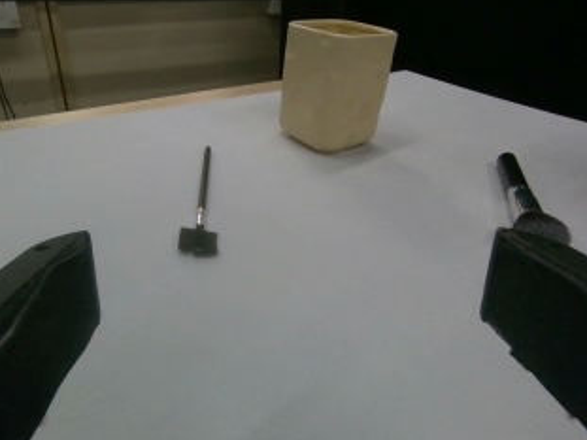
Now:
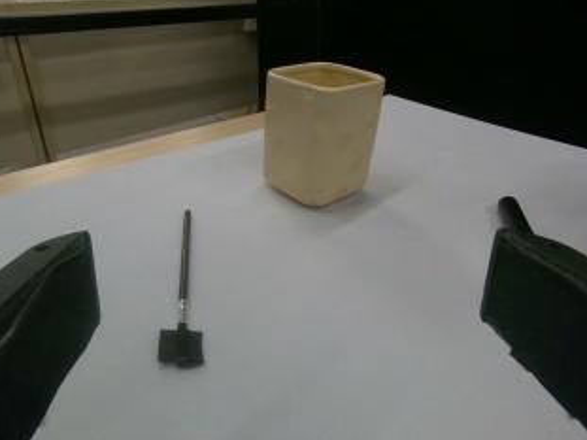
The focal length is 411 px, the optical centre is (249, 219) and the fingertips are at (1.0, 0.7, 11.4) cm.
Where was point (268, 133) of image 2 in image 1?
[286, 82]
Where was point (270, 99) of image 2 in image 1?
[290, 49]
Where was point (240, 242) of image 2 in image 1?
[255, 174]
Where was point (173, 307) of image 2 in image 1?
[192, 212]
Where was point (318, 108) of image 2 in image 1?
[333, 54]
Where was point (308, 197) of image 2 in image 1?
[320, 142]
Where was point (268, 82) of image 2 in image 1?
[289, 35]
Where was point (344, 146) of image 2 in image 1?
[356, 93]
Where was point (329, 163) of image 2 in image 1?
[340, 108]
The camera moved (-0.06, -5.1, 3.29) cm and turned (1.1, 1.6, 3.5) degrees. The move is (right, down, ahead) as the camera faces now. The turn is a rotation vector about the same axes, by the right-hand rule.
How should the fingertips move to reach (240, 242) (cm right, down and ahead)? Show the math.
In image 1: (255, 174)
Lens distortion: small
With the camera's turn undone = (255, 174) rotated by (-1.1, -1.6, -3.5) degrees = (241, 182)
Parallax in y = 182 - 242 = -60 px
Pixels from centre = 182 - 219 = -37 px
Depth = (focal length * move down - pixels from centre * move ahead) / parallax = (411 * (-5.1) - (-37) * 3.29) / (-60) = (-2096.1 - (-121.73)) / (-60) = -1974.37 / (-60) = 32.9 cm
Right of the camera = (x - centre x) * depth / focal length = (240 - 249) * 32.9 / 411 = -0.7 cm
Down from the camera = (y - centre y) * depth / focal length = (242 - 219) * 32.9 / 411 = 1.8 cm
From the fingertips = (right, down, depth) - fingertips = (-0.7, 1.8, 32.9) - (1.0, 0.7, 11.4) = (-1.7, 1.1, 21.5) cm
Between the fingers? no
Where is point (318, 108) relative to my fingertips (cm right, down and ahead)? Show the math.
In image 1: (333, 54)
Lens distortion: small
With the camera's turn undone = (333, 54) rotated by (-1.1, -1.6, -3.5) degrees = (311, 59)
Parallax in y = 59 - 108 = -49 px
Pixels from centre = 59 - 219 = -160 px
Depth = (focal length * move down - pixels from centre * move ahead) / parallax = (411 * (-5.1) - (-160) * 3.29) / (-49) = (-2096.1 - (-526.4)) / (-49) = -1569.7 / (-49) = 32.0 cm
Right of the camera = (x - centre x) * depth / focal length = (318 - 249) * 32.0 / 411 = 5.4 cm
Down from the camera = (y - centre y) * depth / focal length = (108 - 219) * 32.0 / 411 = -8.6 cm
From the fingertips = (right, down, depth) - fingertips = (5.4, -8.6, 32.0) - (1.0, 0.7, 11.4) = (4.4, -9.3, 20.6) cm
Between the fingers? no
